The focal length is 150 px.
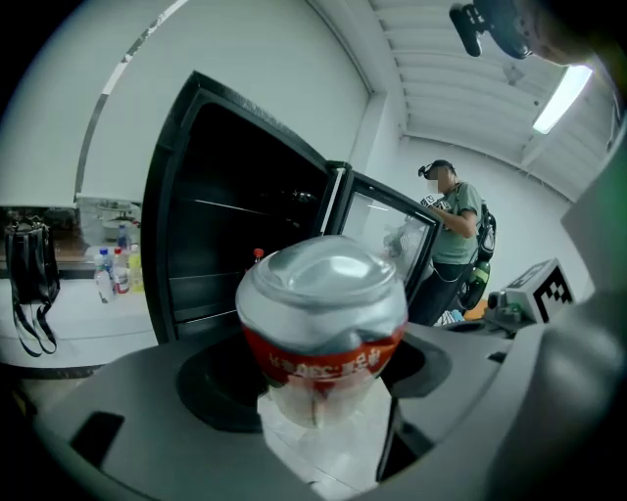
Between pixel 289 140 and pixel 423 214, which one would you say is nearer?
pixel 289 140

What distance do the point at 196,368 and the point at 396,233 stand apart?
50.5 cm

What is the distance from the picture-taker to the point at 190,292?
0.422 meters

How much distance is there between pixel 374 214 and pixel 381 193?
6.6cm

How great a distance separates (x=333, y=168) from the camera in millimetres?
355

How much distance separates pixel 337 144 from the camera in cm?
111.5

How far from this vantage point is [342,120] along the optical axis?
3.400ft

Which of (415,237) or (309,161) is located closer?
(309,161)

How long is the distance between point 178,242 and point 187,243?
0.028 metres

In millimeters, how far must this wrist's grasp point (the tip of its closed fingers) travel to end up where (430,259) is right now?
505

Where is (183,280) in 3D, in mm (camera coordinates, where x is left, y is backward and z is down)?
(437, -393, 101)

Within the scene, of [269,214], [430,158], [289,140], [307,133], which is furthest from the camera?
[430,158]

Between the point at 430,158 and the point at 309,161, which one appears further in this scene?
the point at 430,158

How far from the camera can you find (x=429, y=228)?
421 mm

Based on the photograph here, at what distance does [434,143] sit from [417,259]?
8.048ft

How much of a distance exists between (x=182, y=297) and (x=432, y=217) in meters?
0.884

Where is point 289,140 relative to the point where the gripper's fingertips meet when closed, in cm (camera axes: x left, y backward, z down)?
(5.5, -12.3, -25.5)

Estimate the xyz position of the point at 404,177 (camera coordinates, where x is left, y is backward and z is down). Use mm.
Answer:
(-1304, -1847, -1066)

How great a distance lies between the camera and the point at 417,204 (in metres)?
0.376

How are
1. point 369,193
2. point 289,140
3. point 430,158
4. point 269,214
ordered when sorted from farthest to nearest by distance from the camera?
point 430,158 > point 269,214 > point 369,193 > point 289,140

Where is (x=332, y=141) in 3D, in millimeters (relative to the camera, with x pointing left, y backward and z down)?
(-146, -1057, -903)

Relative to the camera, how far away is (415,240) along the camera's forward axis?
43.5 cm

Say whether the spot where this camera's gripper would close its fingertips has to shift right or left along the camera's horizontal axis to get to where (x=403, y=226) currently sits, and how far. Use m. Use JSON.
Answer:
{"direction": "right", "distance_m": 0.269}

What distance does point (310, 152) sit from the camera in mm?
280

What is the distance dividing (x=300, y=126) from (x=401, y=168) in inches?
70.46

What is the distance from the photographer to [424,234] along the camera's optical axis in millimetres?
428
